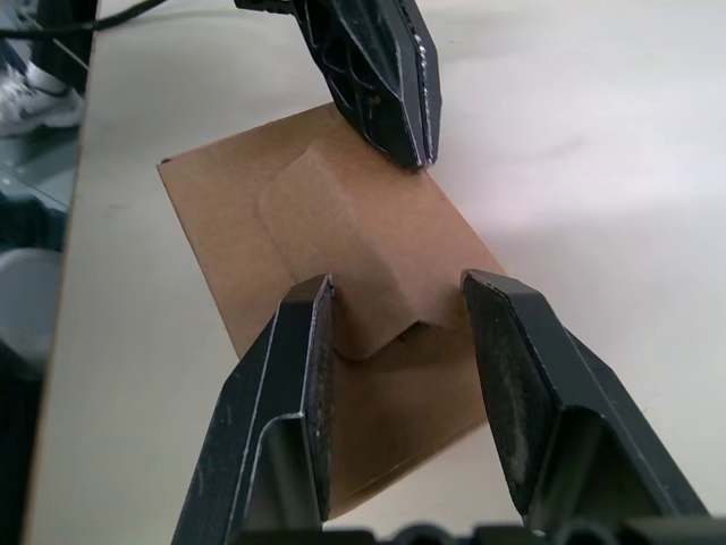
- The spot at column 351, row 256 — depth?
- The spot at column 351, row 256 sits 10 centimetres from the camera.
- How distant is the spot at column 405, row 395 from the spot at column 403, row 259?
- The estimated distance from the spot at column 405, row 395 to the spot at column 403, row 259 is 3 centimetres.
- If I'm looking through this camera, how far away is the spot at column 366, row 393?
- From where the picture was taken, the spot at column 366, row 393 is about 10 centimetres away.
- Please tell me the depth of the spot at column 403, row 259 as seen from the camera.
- The depth of the spot at column 403, row 259 is 11 centimetres.
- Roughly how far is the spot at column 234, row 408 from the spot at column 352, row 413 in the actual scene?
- Between the spot at column 234, row 408 and the spot at column 352, row 413, the distance is 4 centimetres.
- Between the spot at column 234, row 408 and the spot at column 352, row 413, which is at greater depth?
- Between the spot at column 234, row 408 and the spot at column 352, row 413, the greater distance from the camera belongs to the spot at column 352, row 413.
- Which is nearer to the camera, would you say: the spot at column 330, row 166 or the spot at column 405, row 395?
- Between the spot at column 330, row 166 and the spot at column 405, row 395, the one more in the foreground is the spot at column 405, row 395.
